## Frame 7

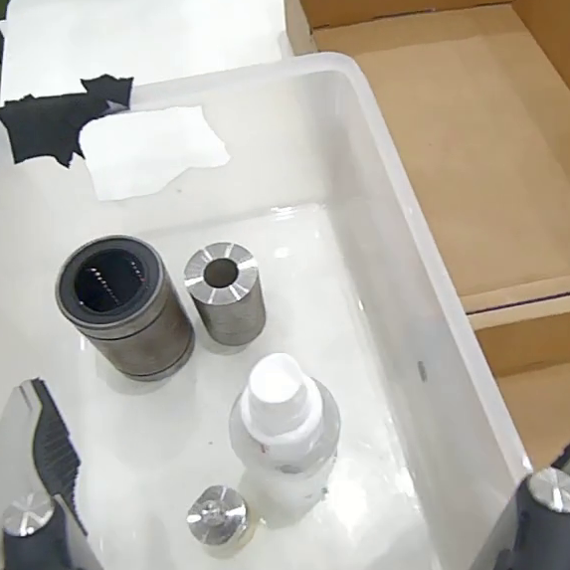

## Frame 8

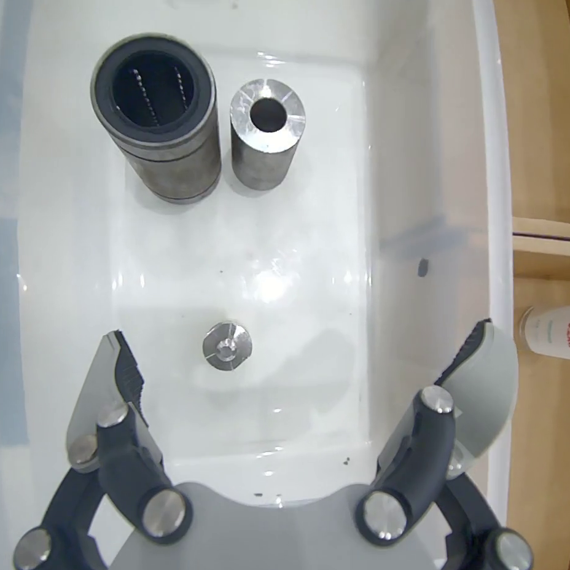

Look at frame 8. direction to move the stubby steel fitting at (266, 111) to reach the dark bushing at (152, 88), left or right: left
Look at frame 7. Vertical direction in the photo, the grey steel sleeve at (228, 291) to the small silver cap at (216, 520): down.
